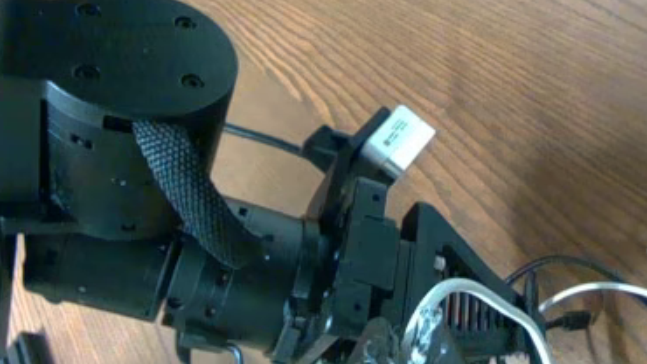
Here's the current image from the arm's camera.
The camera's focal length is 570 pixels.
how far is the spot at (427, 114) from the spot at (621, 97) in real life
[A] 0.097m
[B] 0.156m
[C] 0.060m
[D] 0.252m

[B] 0.156m

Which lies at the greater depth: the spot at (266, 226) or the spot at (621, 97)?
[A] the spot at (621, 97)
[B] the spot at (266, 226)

[A] the spot at (621, 97)

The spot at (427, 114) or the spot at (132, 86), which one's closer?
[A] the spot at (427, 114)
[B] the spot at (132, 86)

[B] the spot at (132, 86)

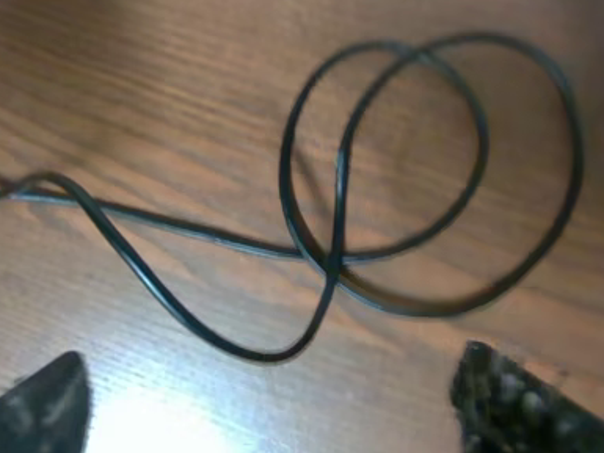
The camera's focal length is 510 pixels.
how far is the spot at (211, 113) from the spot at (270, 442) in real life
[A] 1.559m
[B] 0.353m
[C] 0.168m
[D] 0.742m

[C] 0.168m

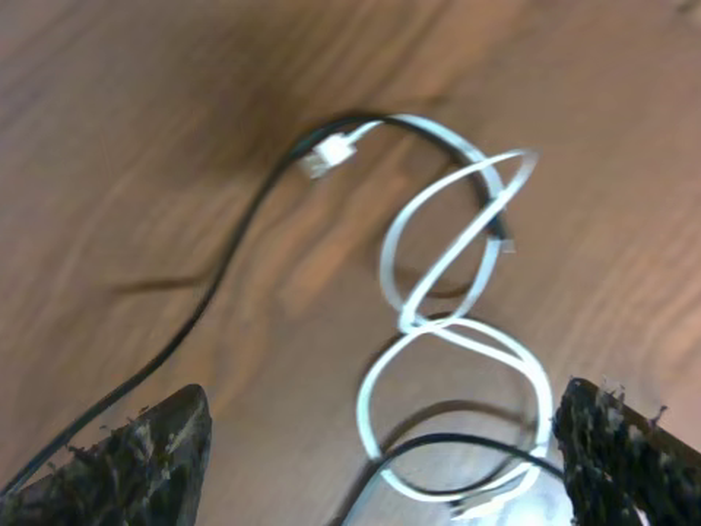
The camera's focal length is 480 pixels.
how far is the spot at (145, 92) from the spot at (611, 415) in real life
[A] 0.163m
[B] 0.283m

[B] 0.283m

